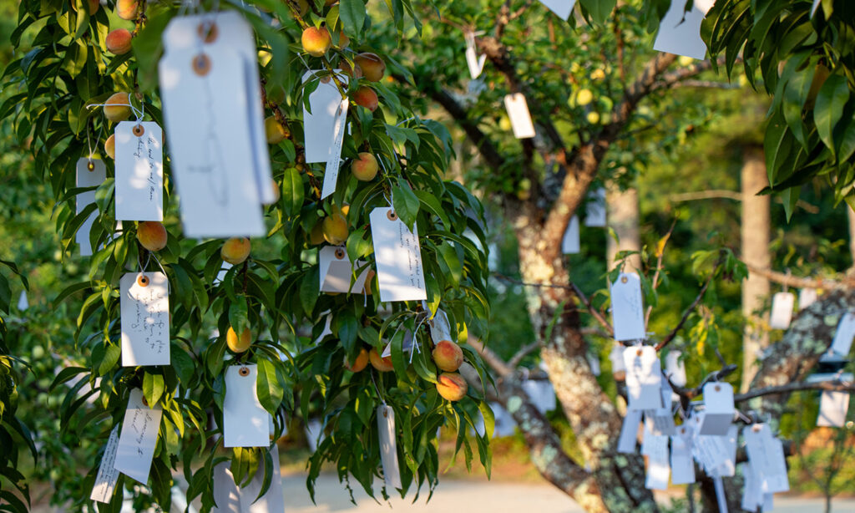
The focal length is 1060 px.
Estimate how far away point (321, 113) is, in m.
1.492
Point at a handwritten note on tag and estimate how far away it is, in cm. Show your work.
Position in the image: (139, 171)
Edge pixels: (139, 123), (139, 220)
Span in pixels = 220 - 123 = 97 px
Physical span ≈ 13.1 cm
Distance = focal length × physical span / span in pixels = 1060 × 13.1 / 97 = 143.2 cm
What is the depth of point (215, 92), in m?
1.055
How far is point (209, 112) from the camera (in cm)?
105.5
